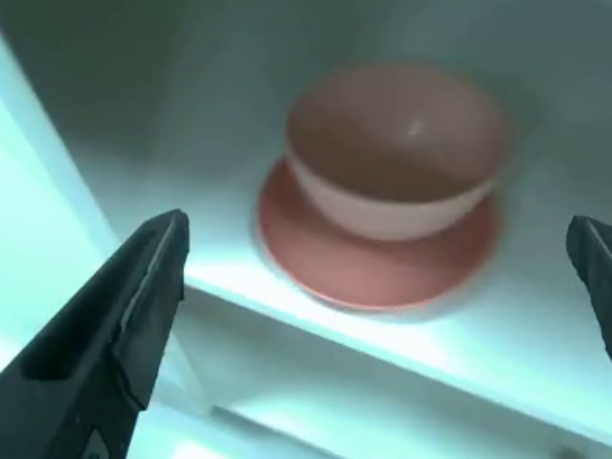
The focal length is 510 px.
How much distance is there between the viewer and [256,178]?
42.7cm

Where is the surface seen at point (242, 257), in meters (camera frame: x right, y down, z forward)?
(-0.046, 0.021, 0.375)

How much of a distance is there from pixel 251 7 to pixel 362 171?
30.5 centimetres

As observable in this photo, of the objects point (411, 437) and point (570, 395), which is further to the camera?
point (411, 437)

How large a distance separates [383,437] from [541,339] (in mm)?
285

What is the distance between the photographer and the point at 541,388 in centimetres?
29.8

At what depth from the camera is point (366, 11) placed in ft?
1.93

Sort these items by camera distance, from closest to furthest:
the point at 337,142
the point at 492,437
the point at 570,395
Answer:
the point at 570,395, the point at 337,142, the point at 492,437

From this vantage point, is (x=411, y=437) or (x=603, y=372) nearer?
(x=603, y=372)

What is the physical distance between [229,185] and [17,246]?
0.16 meters

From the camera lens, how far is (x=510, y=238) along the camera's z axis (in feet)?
1.22

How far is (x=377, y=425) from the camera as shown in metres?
0.56

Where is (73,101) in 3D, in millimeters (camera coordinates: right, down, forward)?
(-217, -120, 495)

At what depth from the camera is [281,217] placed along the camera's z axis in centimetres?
37.9

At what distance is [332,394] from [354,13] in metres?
0.44

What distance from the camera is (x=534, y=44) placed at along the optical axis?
1.743ft

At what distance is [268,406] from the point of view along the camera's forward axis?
1.906 ft

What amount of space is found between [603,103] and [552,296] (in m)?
0.24

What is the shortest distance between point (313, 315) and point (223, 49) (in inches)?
13.20

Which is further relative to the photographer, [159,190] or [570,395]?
[159,190]

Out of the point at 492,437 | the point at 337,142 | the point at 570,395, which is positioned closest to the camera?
the point at 570,395

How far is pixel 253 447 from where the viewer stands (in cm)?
67.6

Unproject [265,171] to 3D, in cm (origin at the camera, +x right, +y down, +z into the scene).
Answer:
(-3.3, -4.8, 43.1)
